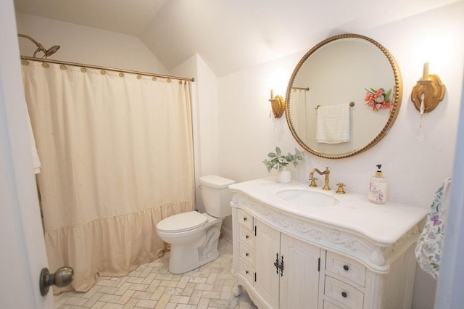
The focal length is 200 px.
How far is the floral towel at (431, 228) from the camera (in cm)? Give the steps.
Opposite edges: (450, 178), (433, 278)
True size ≈ 29.3 cm
Size in pixels = √((450 - 433)² + (278 - 178)²) = 101 px
Distance from the camera = focal length × true size / size in pixels = 200 × 29.3 / 101 = 58.0 cm
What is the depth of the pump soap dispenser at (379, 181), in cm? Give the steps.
Opposite edges: (380, 164), (377, 203)
True size ≈ 22.6 cm
Size in pixels = √((380 - 377)² + (203 - 164)²) = 39 px
Distance from the camera = focal length × true size / size in pixels = 200 × 22.6 / 39 = 115.9 cm
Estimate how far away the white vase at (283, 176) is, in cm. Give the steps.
Opposite edges: (284, 168), (284, 183)
True size ≈ 12.1 cm
Size in pixels = 183 - 168 = 15 px
Distance from the camera = focal length × true size / size in pixels = 200 × 12.1 / 15 = 161.3 cm
